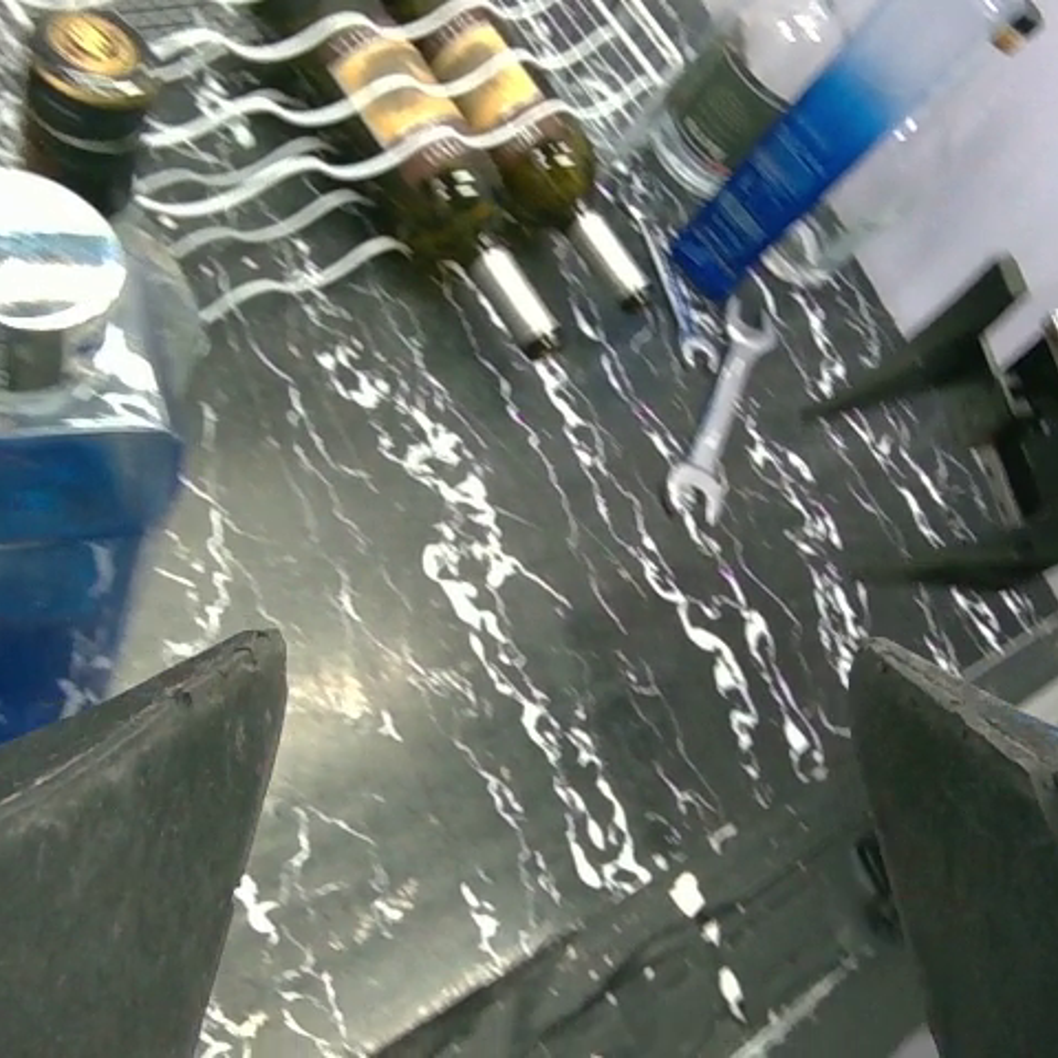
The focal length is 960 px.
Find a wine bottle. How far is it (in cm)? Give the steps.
Location: (435, 192)
Edges: (376, 195), (462, 141)
Apparent size = sqrt((462 - 376)^2 + (195 - 141)^2) = 102 px
True size ≈ 6.1 cm
Distance = focal length * true size / apparent size = 960 * 6.1 / 102 = 57.4 cm
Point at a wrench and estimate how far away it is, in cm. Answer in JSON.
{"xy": [695, 486], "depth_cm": 65.2}
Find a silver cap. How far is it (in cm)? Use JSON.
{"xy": [7, 247], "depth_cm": 16.7}
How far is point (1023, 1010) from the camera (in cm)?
9.1
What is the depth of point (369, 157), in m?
0.564
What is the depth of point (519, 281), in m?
0.578
